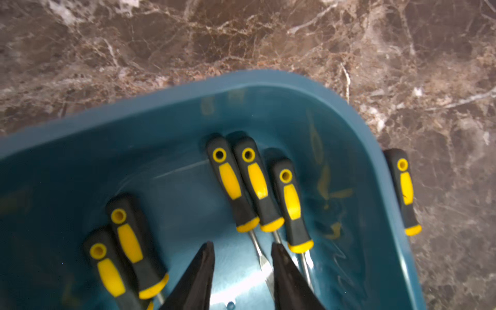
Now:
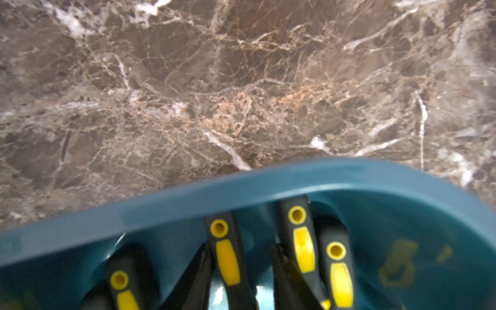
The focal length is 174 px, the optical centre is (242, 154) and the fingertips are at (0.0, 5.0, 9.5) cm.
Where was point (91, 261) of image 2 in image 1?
[93, 207]
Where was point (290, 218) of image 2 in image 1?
[243, 158]
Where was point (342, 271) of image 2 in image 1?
[291, 191]
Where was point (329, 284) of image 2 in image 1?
[283, 203]
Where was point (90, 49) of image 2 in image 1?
[82, 34]
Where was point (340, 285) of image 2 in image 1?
[291, 201]
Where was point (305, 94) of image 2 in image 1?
[261, 67]
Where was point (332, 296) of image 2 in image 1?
[286, 211]
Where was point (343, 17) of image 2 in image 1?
[285, 10]
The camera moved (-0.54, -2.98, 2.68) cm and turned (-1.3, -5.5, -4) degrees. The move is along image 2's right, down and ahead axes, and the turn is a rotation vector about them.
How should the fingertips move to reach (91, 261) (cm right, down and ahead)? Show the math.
Match in image 1: (93, 207)
Lens distortion: small
Without the rotation = (93, 207) rotated by (1.3, 5.5, 4) degrees = (118, 190)
Parallax in y = 190 - 261 = -71 px
Pixels from centre = 190 - 154 = 36 px
Depth = (focal length * move down - pixels from centre * move ahead) / parallax = (174 * (-2.98) - 36 * 2.68) / (-71) = (-518.52 - 96.48) / (-71) = -615 / (-71) = 8.7 cm
Right of the camera: about -7.5 cm
Down from the camera: about 5.0 cm
From the fingertips = (right, down, depth) - fingertips = (-7.5, 5.0, 8.7) - (0.0, 5.0, 9.5) = (-7.5, 0.0, -0.8) cm
Between the fingers? no
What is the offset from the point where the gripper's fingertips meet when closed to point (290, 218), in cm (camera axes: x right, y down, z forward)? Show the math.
Match in image 1: (243, 158)
Lens distortion: small
Without the rotation = (243, 158) rotated by (1.3, 5.5, 4) degrees = (260, 155)
Parallax in y = 155 - 218 = -63 px
Pixels from centre = 155 - 154 = 1 px
Depth = (focal length * move down - pixels from centre * move ahead) / parallax = (174 * (-2.98) - 1 * 2.68) / (-63) = (-518.52 - 2.68) / (-63) = -521.2 / (-63) = 8.3 cm
Right of the camera = (x - centre x) * depth / focal length = (290 - 242) * 8.3 / 174 = 2.3 cm
Down from the camera = (y - centre y) * depth / focal length = (218 - 154) * 8.3 / 174 = 3.1 cm
From the fingertips = (right, down, depth) - fingertips = (2.3, 3.1, 8.3) - (0.0, 5.0, 9.5) = (2.3, -1.9, -1.2) cm
Between the fingers? no
